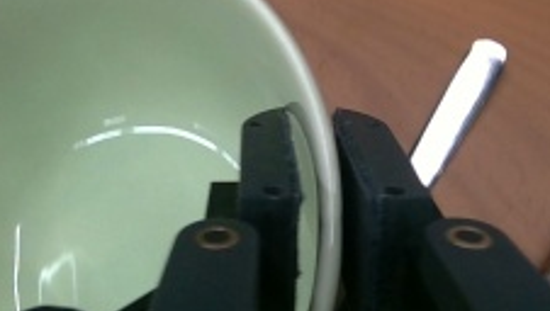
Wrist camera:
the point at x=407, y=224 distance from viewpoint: 3.0 inches.
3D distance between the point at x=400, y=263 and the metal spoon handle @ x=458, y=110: 2.8 inches.
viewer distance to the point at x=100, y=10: 5.6 inches.
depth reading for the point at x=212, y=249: 2.7 inches.
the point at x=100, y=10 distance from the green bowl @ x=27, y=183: 2.4 inches.
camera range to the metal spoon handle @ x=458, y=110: 5.4 inches.
